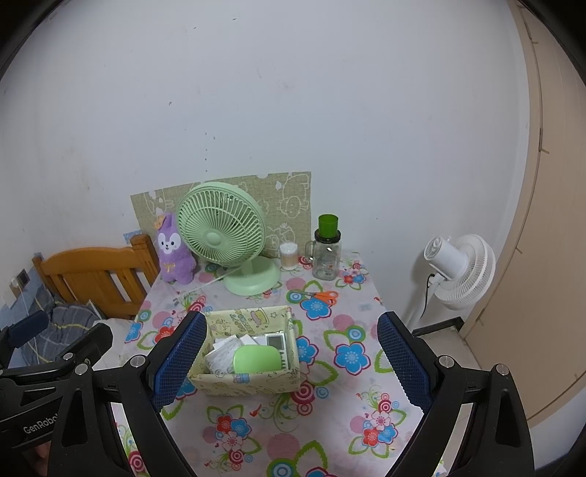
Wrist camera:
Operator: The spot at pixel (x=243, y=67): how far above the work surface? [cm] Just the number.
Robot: 60.2
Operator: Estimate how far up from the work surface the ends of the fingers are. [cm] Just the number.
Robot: 33.5
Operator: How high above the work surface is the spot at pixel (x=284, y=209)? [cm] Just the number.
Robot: 16.6
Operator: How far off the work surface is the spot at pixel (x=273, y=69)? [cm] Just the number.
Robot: 58.6
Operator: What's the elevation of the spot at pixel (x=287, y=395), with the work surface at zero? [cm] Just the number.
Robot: 0.0
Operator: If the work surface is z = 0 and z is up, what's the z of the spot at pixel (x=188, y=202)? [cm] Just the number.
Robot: 29.1
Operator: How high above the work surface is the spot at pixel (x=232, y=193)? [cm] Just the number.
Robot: 30.2
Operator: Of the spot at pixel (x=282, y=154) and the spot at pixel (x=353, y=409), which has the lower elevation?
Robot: spot at pixel (x=353, y=409)
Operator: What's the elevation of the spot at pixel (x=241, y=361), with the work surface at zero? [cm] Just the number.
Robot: 6.6
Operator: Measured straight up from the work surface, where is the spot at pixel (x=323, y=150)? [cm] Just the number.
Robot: 34.4
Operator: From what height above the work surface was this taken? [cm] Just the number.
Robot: 43.7
